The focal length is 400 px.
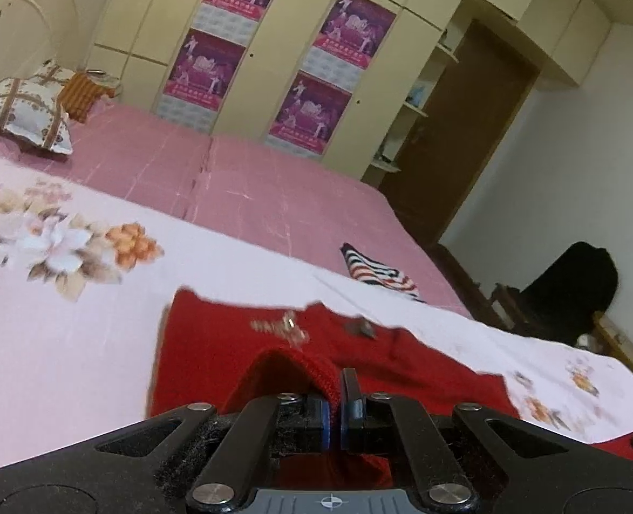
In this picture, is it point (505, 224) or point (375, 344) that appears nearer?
point (375, 344)

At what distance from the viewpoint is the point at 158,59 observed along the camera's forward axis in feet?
7.05

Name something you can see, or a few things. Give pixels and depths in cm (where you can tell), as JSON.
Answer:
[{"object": "pink sheet", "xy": [251, 189], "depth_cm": 139.7}, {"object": "black chair", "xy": [575, 286], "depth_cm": 217.3}, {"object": "red knit sweater", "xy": [224, 350], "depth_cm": 33.6}, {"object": "folded striped garment", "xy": [378, 275]}, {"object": "white flowered bedsheet", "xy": [8, 340], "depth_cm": 23.1}]

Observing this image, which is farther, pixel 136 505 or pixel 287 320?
pixel 287 320

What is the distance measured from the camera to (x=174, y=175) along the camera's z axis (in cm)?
136.4

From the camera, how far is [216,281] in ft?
1.41

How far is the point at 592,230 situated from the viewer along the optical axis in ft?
7.58

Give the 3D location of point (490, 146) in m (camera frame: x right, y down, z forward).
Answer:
(1.564, -1.022, 3.320)

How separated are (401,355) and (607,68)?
3375mm

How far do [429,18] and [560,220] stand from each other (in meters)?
1.73

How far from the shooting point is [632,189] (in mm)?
2047

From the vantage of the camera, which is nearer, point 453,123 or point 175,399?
point 175,399

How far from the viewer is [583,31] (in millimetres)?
2372

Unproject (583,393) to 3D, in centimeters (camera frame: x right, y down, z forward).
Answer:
(49.8, 25.0, 60.0)

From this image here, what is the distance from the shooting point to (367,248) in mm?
1390

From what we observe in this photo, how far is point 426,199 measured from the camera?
11.448 feet

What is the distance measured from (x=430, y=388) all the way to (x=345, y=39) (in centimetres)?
242.3

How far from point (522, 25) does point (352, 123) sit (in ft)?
5.07
